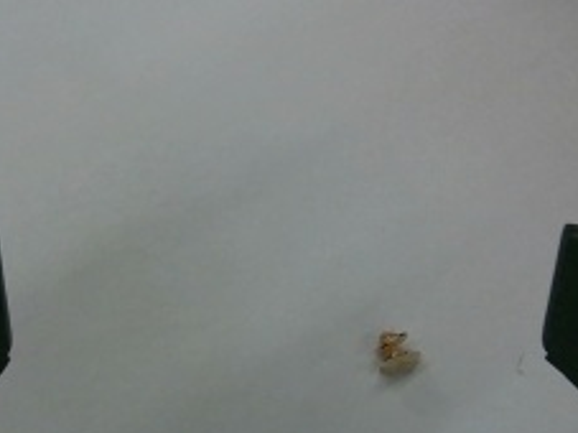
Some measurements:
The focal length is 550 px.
camera-to-point at (497, 240) minus camera-to-small crumb at (395, 355)? About 0.028 m
camera-to-point at (355, 57) minus camera-to-point at (520, 261)? About 0.059 m
Please estimate how far the small crumb at (395, 355) lies from the point at (497, 240). About 0.060 m
Out of the point at (553, 385) and the point at (6, 202), which one is the farther away? The point at (6, 202)
Depth reading at the point at (360, 171)? About 0.221 m
Give me the range from the camera to the point at (322, 174). About 0.220 m
Report the point-to-point distance between the point at (322, 174) and the point at (355, 57). About 0.071 m
